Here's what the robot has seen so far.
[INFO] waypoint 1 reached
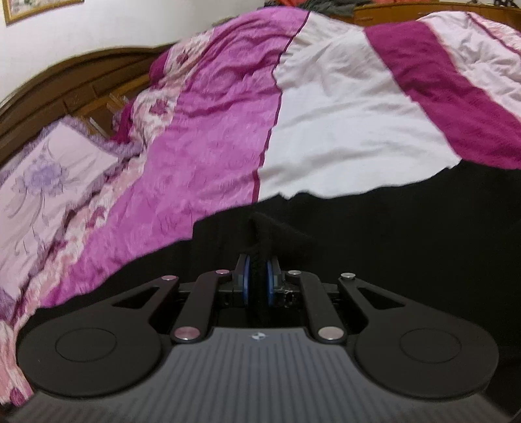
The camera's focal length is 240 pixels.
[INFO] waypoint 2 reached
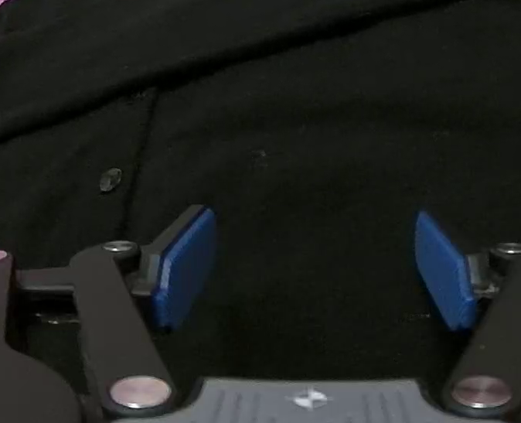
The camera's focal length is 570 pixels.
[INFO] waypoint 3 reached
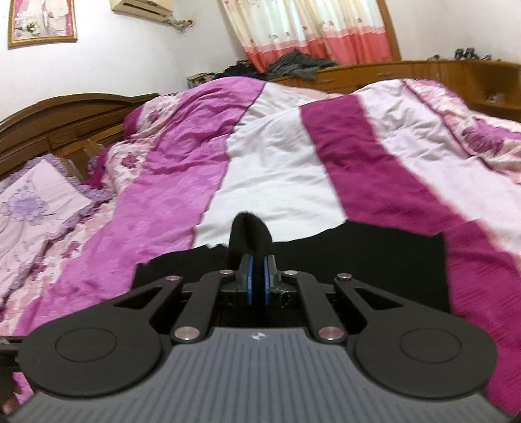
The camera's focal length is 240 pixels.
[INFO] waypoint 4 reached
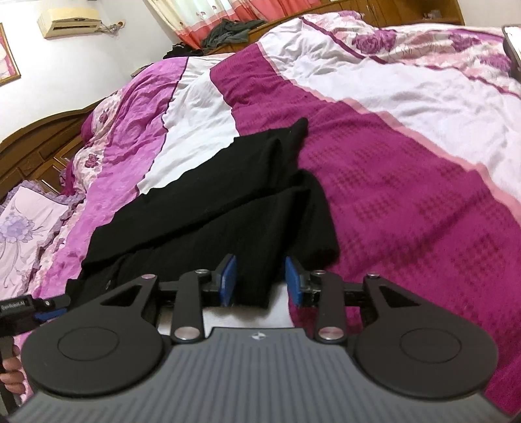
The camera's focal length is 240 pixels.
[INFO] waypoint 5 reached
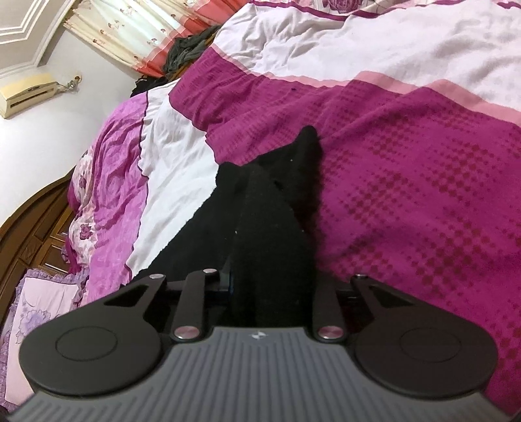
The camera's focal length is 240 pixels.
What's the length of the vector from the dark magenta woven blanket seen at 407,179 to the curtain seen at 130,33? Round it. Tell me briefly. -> Straight line: 284 cm.
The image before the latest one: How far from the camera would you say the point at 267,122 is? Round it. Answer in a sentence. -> The point at 267,122 sits about 45 cm away.
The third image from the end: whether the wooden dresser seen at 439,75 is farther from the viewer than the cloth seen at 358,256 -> yes
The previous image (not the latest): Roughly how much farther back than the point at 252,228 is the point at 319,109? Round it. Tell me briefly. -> Something like 20 cm.
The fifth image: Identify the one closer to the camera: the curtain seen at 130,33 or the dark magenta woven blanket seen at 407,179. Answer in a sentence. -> The dark magenta woven blanket sits closer.
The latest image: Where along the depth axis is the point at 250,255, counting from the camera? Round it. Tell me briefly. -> Somewhere near 10 cm.
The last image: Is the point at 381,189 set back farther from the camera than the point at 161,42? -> no
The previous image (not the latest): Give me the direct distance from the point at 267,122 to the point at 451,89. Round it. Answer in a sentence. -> The distance is about 34 cm.
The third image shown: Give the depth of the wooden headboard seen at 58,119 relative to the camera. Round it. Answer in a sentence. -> The wooden headboard seen at 58,119 sits about 93 cm away.
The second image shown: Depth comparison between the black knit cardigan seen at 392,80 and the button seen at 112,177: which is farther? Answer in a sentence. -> The button is the farther one.
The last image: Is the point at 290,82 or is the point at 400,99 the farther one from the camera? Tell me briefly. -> The point at 290,82.
